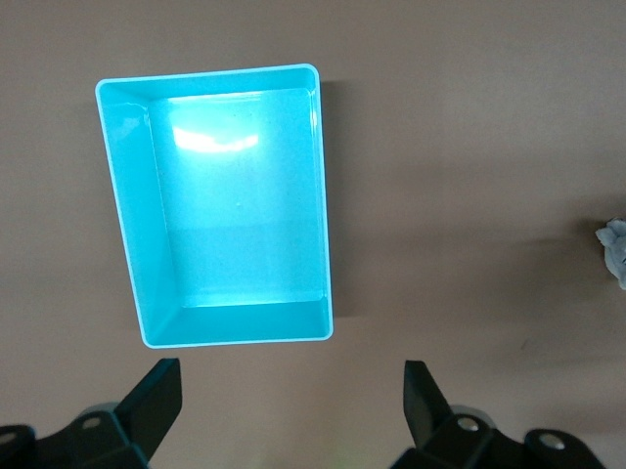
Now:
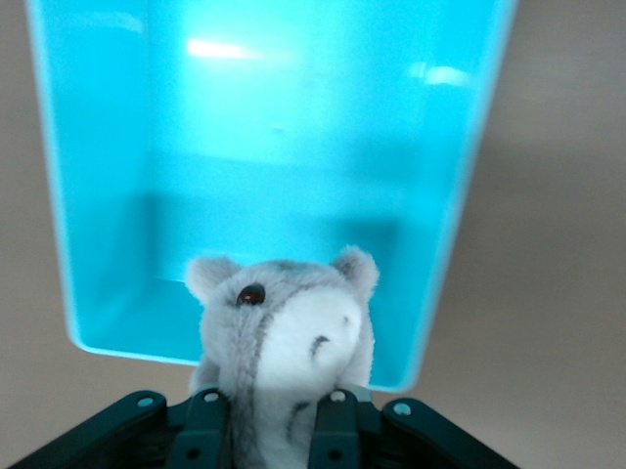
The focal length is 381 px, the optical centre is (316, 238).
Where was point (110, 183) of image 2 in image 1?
[151, 253]
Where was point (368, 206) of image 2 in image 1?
[299, 240]
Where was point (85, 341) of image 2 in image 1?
[150, 342]
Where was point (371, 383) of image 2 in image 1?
[310, 337]
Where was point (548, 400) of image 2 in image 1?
[448, 344]
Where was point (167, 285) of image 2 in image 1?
[189, 310]
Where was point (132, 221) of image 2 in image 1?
[164, 273]
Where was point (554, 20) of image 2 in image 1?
[372, 124]
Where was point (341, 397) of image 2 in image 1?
on the gripper
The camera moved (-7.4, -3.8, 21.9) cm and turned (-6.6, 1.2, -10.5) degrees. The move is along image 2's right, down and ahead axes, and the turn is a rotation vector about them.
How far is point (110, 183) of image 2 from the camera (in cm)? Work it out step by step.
In image 1: (151, 253)
Lens distortion: small
Corrected for the turn = (151, 253) rotated by (6.6, -1.2, 10.5) degrees = (144, 178)
Shift in x = 144 - 110 = 34 px
Pixels from centre = 144 - 316 = -172 px
Depth = (focal length · move right - pixels from centre · move ahead) / shift = (381 · (-7.4) - (-172) · 21.9) / 34 = (-2819.4 - (-3766.8)) / 34 = 947.4 / 34 = 27.9 cm
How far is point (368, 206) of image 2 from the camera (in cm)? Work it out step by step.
In image 1: (299, 240)
Lens distortion: small
Corrected for the turn = (299, 240) rotated by (6.6, -1.2, 10.5) degrees = (295, 192)
Shift in x = 295 - 368 = -73 px
Pixels from centre = 295 - 316 = -21 px
Depth = (focal length · move right - pixels from centre · move ahead) / shift = (381 · (-7.4) - (-21) · 21.9) / (-73) = (-2819.4 - (-459.9)) / (-73) = -2359.5 / (-73) = 32.3 cm
